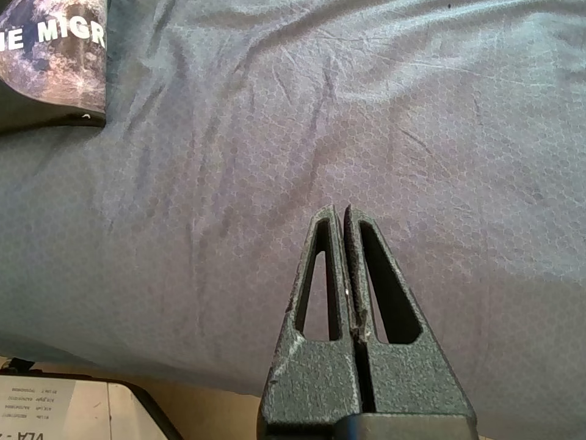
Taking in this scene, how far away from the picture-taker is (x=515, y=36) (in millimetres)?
352

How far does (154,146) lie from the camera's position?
312mm

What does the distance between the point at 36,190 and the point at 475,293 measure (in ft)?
1.06

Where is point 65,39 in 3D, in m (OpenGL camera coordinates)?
(-0.182, 0.144, -0.321)

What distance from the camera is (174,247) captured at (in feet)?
0.93

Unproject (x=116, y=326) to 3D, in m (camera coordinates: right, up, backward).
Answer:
(-0.122, -0.073, -0.277)

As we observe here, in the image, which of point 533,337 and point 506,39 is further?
point 506,39

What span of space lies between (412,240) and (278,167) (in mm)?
113

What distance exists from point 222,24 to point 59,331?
28.7 cm

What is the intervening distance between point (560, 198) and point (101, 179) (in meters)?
0.34

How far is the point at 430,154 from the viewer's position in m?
0.30

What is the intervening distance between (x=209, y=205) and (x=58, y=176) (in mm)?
117

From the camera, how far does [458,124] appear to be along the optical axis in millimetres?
314

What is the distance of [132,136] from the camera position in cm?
31.6

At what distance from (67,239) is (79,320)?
5.7 centimetres

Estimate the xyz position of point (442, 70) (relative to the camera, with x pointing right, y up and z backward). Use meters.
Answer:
(0.130, 0.130, -0.337)

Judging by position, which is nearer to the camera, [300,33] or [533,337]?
[533,337]

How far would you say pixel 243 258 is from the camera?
278 mm

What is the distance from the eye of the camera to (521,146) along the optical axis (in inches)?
11.95

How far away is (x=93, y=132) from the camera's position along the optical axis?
1.040ft
